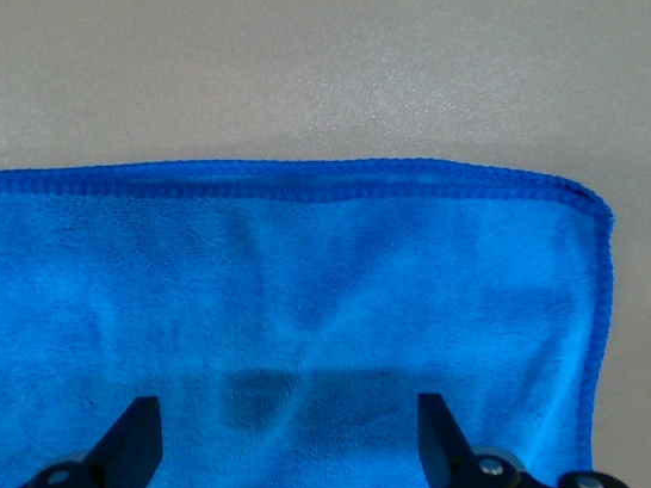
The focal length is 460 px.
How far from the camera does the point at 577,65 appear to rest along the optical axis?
15.1 cm

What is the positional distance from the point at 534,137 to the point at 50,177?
164mm

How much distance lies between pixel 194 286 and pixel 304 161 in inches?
2.25

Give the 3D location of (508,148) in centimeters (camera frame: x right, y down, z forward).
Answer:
(6.2, -3.2, 15.6)

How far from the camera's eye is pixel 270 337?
6.32 inches

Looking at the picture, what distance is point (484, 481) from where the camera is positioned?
101 mm

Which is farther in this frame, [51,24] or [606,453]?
[606,453]

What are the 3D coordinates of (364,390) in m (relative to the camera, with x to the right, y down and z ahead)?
(0.014, 0.052, 0.163)

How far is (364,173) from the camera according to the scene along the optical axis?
154 mm

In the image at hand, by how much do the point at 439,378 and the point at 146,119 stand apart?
135 mm

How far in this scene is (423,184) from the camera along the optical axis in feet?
0.505

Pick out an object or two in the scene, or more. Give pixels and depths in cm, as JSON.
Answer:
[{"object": "blue cloth", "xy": [271, 321], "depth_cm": 16.0}, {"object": "table", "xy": [317, 45], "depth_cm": 15.1}]

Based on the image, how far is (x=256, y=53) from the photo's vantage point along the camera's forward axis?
152 mm

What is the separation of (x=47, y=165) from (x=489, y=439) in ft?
0.602

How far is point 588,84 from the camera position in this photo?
0.500 ft

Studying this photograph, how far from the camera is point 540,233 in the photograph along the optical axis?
15.5 centimetres
